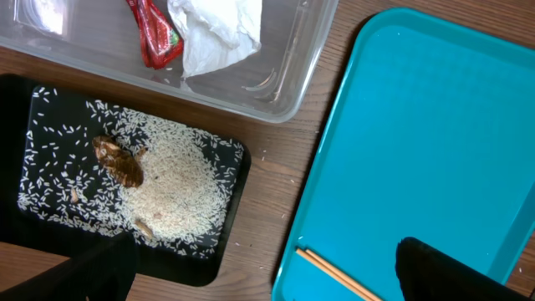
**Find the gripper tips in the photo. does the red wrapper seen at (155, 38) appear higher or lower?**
higher

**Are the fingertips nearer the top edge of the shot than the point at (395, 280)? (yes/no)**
yes

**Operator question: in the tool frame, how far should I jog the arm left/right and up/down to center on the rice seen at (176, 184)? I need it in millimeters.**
111 mm to the left; 109 mm down

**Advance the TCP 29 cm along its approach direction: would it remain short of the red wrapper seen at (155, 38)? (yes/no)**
no

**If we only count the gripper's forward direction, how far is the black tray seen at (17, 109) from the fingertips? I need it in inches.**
8.8 in

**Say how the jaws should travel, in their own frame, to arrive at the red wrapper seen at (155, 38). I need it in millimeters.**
115 mm to the left; 55 mm up; 225 mm forward

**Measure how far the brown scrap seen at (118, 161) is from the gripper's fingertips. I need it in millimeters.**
270 mm

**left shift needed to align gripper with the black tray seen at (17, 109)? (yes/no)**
yes

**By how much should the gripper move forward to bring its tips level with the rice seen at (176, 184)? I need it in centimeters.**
20.8 cm

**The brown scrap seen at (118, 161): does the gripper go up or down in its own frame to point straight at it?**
down

